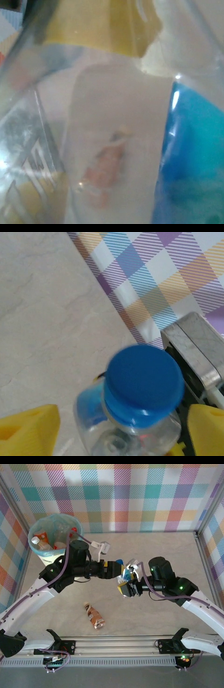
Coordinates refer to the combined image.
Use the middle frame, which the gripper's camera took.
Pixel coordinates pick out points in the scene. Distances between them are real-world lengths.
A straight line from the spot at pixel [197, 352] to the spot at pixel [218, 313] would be 60 centimeters long.
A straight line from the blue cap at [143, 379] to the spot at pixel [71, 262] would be 67 centimeters long.
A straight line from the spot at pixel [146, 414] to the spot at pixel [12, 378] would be 39 centimeters long.
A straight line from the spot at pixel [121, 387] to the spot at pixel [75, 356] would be 46 centimeters long.
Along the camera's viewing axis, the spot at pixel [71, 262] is 64 centimeters out.
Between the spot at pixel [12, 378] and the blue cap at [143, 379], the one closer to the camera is the blue cap at [143, 379].
